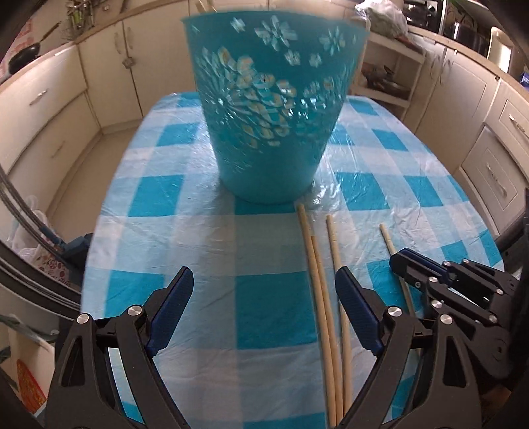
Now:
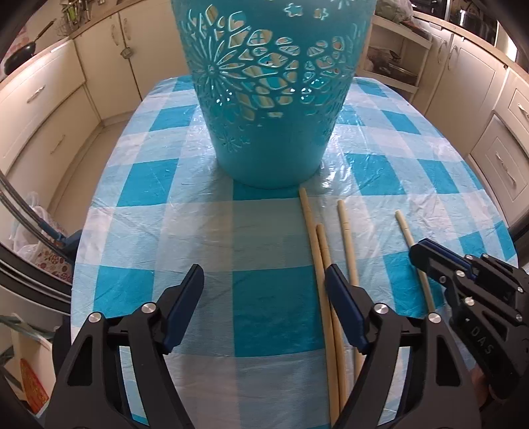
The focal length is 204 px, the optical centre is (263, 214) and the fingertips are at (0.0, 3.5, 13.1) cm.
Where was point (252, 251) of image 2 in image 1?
[252, 259]
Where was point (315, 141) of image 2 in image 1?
[308, 163]
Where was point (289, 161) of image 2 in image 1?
[285, 181]
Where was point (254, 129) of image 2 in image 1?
[256, 154]
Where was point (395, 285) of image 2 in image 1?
[378, 288]
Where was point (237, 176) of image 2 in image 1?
[239, 192]
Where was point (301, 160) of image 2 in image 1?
[295, 180]
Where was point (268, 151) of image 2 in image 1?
[267, 173]
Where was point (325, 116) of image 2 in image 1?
[317, 142]
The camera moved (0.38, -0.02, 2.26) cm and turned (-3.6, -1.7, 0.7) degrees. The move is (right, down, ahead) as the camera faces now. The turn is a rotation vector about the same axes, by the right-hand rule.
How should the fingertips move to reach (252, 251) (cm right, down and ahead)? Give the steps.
In image 1: (252, 259)
Lens distortion: small
With the camera's turn undone = (252, 259) rotated by (3.6, 1.7, -0.7) degrees = (259, 246)
Disparity in x = 259 - 252 = 7 px, too small to triangulate
Depth ≈ 13.6 cm
Right of the camera = (x - centre x) · depth / focal length = (252 - 263) · 13.6 / 204 = -0.7 cm
Down from the camera = (y - centre y) · depth / focal length = (251 - 214) · 13.6 / 204 = 2.5 cm
Offset = (right, down, depth) - fingertips = (-0.7, 2.5, 13.6) - (0.0, 3.5, 13.1) = (-0.7, -1.0, 0.5) cm
Between the fingers? maybe
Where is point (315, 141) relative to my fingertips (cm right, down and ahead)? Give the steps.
In image 1: (308, 163)
Lens distortion: small
With the camera's turn undone = (308, 163) rotated by (3.6, 1.7, -0.7) degrees = (315, 148)
Disparity in y = 148 - 141 = 7 px, too small to triangulate
Depth ≈ 12.9 cm
Right of the camera ≈ 3.5 cm
Down from the camera ≈ -5.0 cm
Offset = (right, down, depth) - fingertips = (3.5, -5.0, 12.9) - (0.0, 3.5, 13.1) = (3.5, -8.5, -0.2) cm
Between the fingers? no
